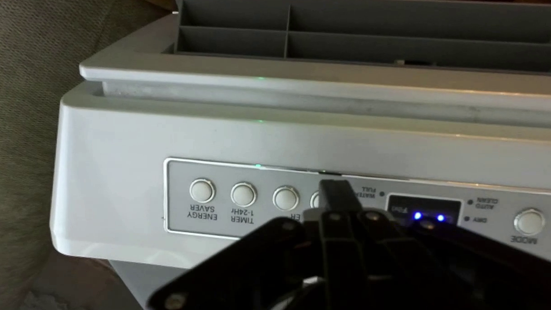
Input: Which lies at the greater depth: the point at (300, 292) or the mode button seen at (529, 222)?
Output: Between the mode button seen at (529, 222) and the point at (300, 292), the one that lies farther from the camera is the mode button seen at (529, 222).
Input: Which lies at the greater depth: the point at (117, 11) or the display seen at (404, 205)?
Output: Between the display seen at (404, 205) and the point at (117, 11), the one that lies farther from the camera is the point at (117, 11).
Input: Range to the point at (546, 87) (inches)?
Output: From where the picture was taken, the point at (546, 87) is about 7.4 in away.
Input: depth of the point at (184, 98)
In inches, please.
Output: The estimated depth of the point at (184, 98) from the camera is 8.3 in.
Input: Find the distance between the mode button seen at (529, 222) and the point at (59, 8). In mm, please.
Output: The actual distance between the mode button seen at (529, 222) and the point at (59, 8) is close to 399 mm.
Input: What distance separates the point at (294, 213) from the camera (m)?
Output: The point at (294, 213) lies at roughly 0.201 m from the camera.
